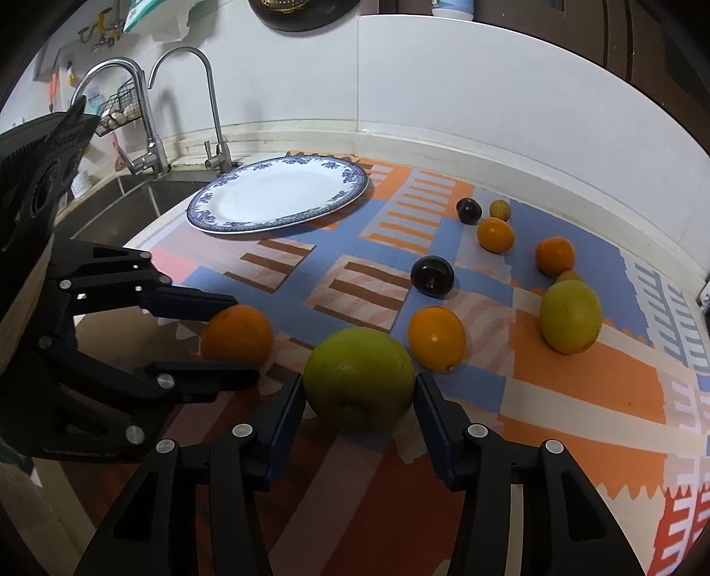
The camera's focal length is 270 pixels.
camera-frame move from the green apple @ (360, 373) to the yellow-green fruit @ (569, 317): 5.1 inches right, 0.7 inches up and 1.3 inches forward
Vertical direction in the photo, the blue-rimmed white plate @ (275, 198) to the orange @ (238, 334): down.
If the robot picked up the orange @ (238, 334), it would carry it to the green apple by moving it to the right in the frame.
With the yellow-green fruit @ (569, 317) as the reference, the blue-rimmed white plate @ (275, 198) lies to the left in the picture.
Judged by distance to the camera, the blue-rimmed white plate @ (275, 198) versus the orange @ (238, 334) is farther.
